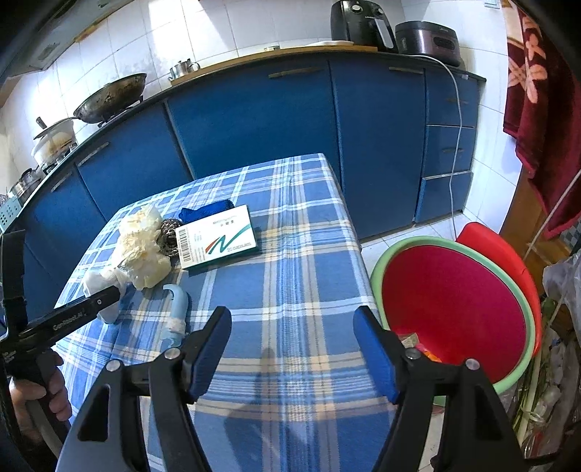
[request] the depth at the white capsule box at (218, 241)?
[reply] The camera is 23.0 centimetres from the white capsule box at (218, 241).
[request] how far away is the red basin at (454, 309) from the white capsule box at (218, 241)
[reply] 39.5 centimetres or so.
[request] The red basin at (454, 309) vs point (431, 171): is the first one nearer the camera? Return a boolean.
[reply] true
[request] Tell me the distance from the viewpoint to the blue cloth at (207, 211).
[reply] It's about 25.6 centimetres away.
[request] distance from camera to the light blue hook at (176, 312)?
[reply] Depth: 18.1 centimetres.
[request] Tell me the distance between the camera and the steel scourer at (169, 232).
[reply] Approximately 24.3 centimetres.
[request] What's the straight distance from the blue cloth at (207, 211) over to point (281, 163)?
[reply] My estimate is 21.5 centimetres.
